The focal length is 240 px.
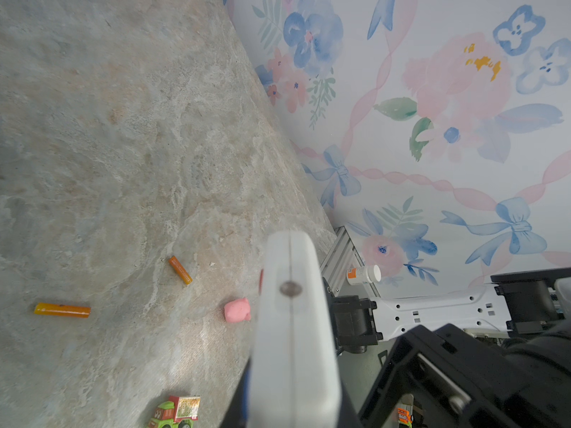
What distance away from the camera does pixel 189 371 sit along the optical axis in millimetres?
318

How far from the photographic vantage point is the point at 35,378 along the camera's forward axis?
222 millimetres

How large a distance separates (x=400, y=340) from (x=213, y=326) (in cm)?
29.6

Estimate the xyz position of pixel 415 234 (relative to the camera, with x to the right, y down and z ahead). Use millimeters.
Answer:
(350, 53, 639)

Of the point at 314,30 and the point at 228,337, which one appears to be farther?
the point at 314,30

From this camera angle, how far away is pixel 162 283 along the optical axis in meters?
0.32

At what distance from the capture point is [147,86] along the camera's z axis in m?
0.38

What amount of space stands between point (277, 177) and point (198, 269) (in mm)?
276

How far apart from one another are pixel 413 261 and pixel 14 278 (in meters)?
0.77

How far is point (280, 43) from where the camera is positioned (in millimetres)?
605

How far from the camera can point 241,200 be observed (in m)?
0.46

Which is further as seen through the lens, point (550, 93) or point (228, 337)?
point (550, 93)

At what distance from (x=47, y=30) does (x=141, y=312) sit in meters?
0.35

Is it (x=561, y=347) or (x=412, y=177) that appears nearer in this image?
(x=561, y=347)

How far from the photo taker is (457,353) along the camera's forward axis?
4.82 inches

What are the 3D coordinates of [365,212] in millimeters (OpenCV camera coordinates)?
(230, -2, 682)

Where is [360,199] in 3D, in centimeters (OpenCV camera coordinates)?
(21.1, -3.8, 67.0)

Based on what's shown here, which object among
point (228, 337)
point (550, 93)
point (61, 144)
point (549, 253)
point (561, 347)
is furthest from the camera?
point (549, 253)

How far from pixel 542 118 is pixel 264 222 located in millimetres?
535

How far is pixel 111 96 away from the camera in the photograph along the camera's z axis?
1.109 ft

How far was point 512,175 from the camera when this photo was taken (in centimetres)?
48.2

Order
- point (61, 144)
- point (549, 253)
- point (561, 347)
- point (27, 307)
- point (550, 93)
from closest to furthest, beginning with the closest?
point (561, 347) → point (27, 307) → point (61, 144) → point (550, 93) → point (549, 253)

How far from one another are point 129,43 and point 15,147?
223mm
